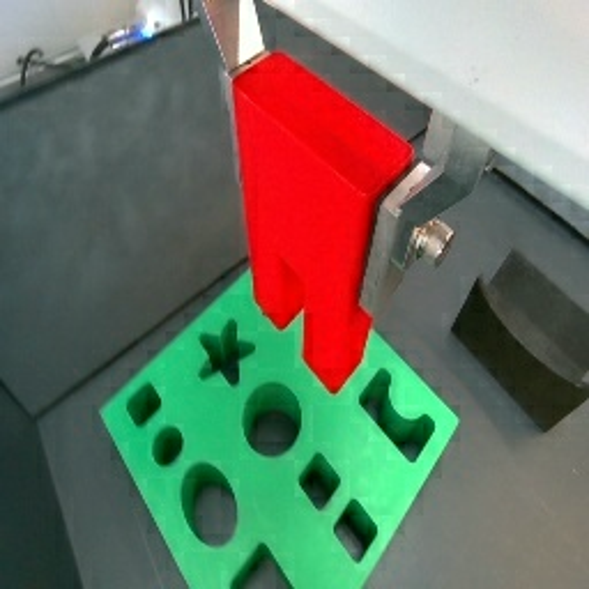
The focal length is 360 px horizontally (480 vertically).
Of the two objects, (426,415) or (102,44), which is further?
(102,44)

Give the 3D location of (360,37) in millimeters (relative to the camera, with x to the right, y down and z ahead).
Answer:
(16, -42, 77)

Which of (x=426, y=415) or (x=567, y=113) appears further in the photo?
(x=426, y=415)

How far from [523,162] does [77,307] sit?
0.411 meters

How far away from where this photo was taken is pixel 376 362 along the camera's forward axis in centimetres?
34.5

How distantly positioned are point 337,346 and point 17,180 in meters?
0.354

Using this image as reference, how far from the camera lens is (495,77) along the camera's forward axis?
0.062m

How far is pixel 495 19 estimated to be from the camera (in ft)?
0.194

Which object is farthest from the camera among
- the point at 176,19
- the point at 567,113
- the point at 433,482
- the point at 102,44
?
the point at 102,44

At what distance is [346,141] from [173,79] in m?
0.354

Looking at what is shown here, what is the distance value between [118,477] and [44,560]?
7.3cm

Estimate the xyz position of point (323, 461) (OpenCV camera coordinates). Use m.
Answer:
(0.031, 0.106, 0.310)

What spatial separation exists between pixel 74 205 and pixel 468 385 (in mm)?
440

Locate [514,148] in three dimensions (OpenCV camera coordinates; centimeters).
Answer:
(4.1, -2.0, 6.5)

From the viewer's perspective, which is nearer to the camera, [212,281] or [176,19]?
[212,281]

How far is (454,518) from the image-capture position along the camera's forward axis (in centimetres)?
32.9

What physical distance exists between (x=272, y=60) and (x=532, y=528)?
374mm

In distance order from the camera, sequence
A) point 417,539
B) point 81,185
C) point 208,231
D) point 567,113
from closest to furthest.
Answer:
point 567,113
point 417,539
point 81,185
point 208,231

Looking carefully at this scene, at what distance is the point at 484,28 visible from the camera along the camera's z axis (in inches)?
2.39

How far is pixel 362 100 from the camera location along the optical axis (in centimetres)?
51.7

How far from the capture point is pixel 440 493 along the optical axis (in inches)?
13.35

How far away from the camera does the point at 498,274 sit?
17.22 inches

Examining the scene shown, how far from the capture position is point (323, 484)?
0.334 metres
